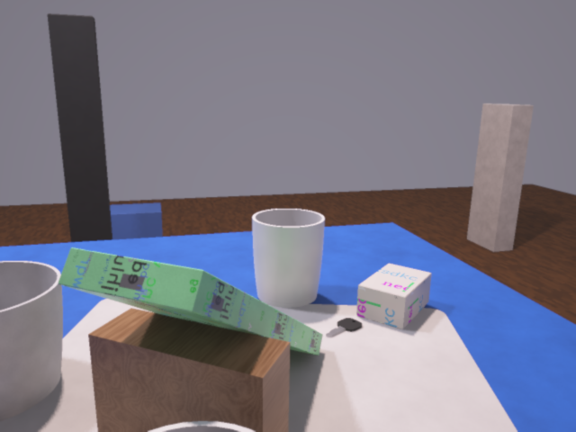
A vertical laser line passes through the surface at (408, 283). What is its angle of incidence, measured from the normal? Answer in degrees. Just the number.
0
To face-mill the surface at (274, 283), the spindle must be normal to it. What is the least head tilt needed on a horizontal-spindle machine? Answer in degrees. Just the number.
5
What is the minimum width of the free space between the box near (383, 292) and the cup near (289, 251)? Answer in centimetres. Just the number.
5.4
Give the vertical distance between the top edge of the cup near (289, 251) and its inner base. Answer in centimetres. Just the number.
9.1
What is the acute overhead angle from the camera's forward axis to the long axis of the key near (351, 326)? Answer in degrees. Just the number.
48
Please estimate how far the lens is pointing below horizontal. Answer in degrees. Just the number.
15
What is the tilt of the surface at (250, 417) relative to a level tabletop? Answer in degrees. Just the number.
90
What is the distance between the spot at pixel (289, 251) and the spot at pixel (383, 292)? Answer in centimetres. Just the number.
11.1
